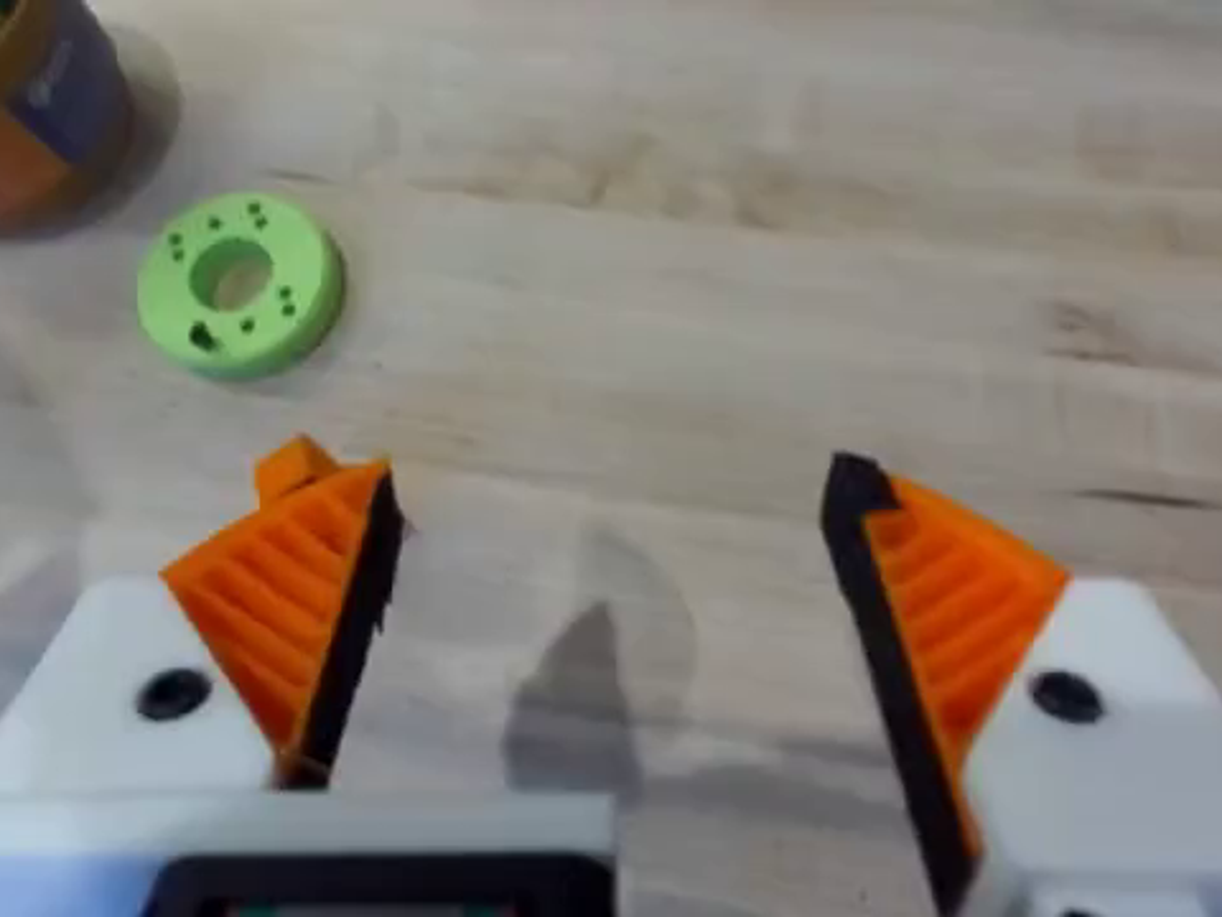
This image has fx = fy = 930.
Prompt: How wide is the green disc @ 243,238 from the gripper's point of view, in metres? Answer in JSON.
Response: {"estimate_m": 0.091}

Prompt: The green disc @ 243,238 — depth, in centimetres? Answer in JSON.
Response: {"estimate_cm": 42.1}

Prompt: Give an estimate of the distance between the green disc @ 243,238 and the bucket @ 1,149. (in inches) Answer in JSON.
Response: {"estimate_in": 4.0}

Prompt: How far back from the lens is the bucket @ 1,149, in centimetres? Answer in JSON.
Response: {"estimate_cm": 39.6}

